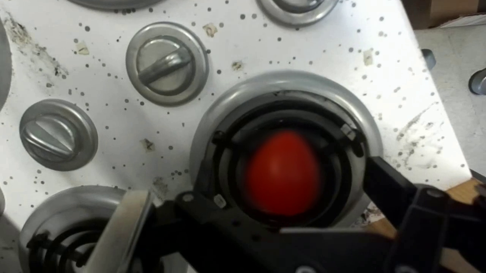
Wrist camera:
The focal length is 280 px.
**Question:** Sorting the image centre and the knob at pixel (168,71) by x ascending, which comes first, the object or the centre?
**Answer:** the object

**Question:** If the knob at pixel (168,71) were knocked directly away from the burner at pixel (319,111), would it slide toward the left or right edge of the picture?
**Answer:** left

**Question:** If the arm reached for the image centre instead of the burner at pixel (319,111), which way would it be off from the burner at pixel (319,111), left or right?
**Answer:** left

